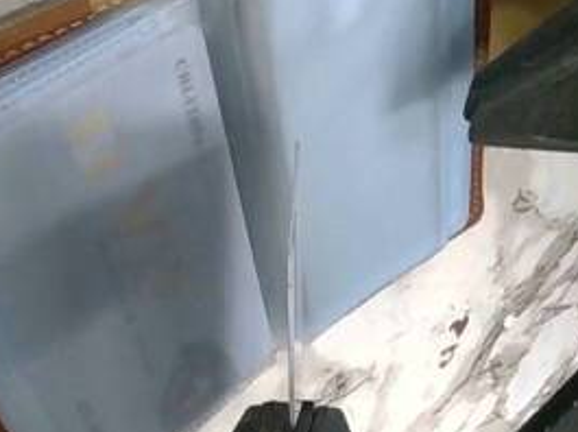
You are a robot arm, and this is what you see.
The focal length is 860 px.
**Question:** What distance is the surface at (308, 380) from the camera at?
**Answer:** The surface at (308, 380) sits about 0.238 meters away.

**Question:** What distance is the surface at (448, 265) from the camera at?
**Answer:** The surface at (448, 265) sits about 0.266 meters away.

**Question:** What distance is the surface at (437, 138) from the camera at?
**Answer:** The surface at (437, 138) sits about 0.217 meters away.

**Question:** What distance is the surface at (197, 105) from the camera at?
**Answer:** The surface at (197, 105) sits about 0.163 meters away.

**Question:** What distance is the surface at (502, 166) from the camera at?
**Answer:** The surface at (502, 166) sits about 0.265 meters away.

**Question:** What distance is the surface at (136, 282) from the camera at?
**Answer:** The surface at (136, 282) sits about 0.167 meters away.

